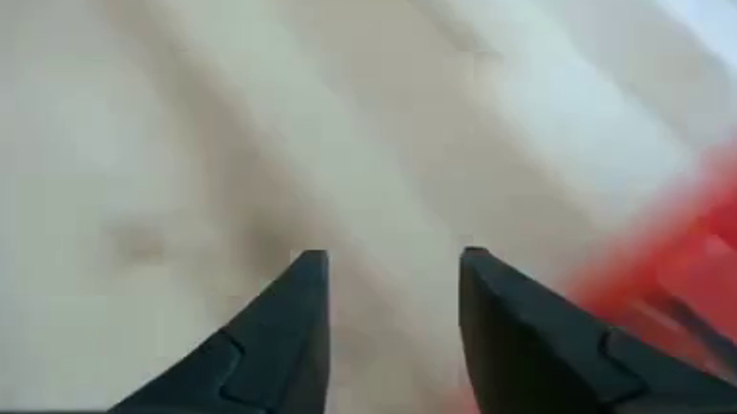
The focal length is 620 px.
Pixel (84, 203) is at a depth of 22.4 cm.
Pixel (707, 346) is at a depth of 19.8 cm.
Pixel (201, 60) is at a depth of 24.6 cm.
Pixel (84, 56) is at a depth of 24.7 cm.
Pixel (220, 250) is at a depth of 21.7 cm.
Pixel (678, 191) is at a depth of 22.3 cm.
